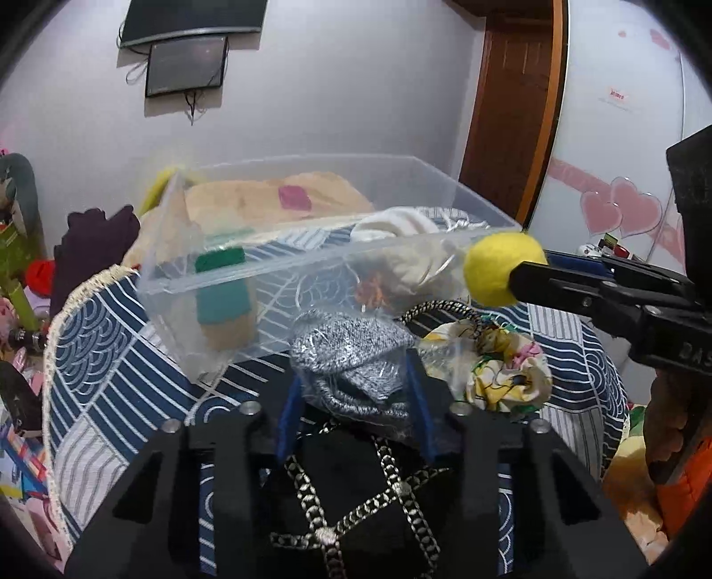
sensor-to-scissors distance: Not in the image.
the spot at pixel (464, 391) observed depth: 0.13 m.
